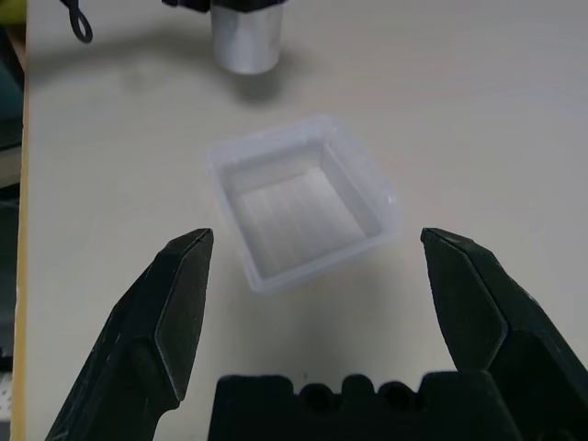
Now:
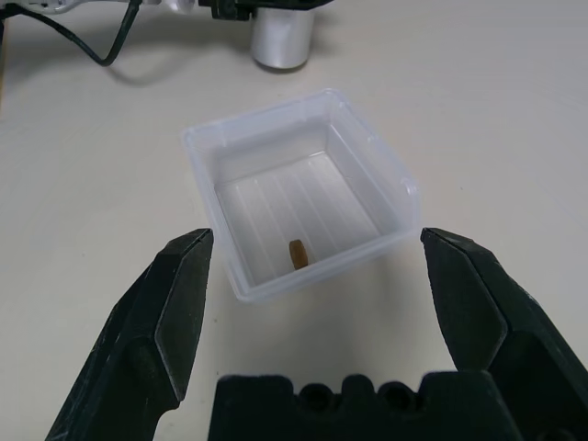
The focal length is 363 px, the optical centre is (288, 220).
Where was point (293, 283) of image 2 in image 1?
[295, 277]
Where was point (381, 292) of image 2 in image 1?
[368, 284]
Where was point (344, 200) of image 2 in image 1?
[337, 209]
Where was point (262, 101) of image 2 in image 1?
[264, 122]
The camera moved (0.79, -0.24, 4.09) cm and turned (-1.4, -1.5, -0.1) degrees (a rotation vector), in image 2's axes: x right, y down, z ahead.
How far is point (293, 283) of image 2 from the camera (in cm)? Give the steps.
Match in image 1: (295, 277)
Lens distortion: small
Without the rotation = (295, 277) rotated by (1.4, 1.5, 0.1) degrees = (304, 268)
Disparity in y = 268 − 283 = -15 px
Pixels from centre = 268 − 220 = 48 px
Depth = (focal length × move down − pixels from centre × move ahead) ÷ disparity = (363 × (-0.24) − 48 × 4.09) ÷ (-15) = (-87.12 − 196.32) ÷ (-15) = -283.44 ÷ (-15) = 18.9 cm
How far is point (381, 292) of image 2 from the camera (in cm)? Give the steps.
Match in image 1: (368, 284)
Lens distortion: small
Without the rotation = (368, 284) rotated by (1.4, 1.5, 0.1) degrees = (378, 275)
Disparity in y = 275 − 292 = -17 px
Pixels from centre = 275 − 220 = 55 px
Depth = (focal length × move down − pixels from centre × move ahead) ÷ disparity = (363 × (-0.24) − 55 × 4.09) ÷ (-17) = (-87.12 − 224.95) ÷ (-17) = -312.07 ÷ (-17) = 18.4 cm
